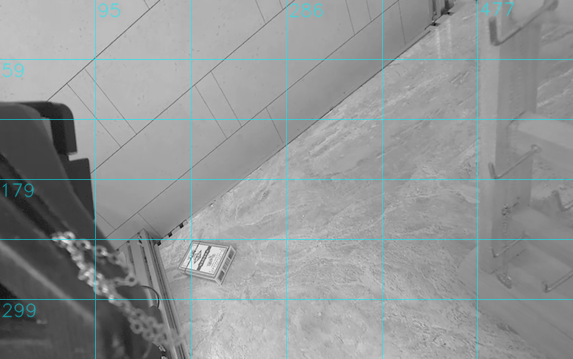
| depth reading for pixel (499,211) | 0.32 meters |
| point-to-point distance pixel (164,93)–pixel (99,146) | 0.15 meters |
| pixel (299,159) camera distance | 0.65 meters |
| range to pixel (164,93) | 0.61 meters |
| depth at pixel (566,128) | 0.26 meters |
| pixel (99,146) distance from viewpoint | 0.59 meters |
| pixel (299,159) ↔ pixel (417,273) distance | 0.29 meters |
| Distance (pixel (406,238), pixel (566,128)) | 0.23 meters |
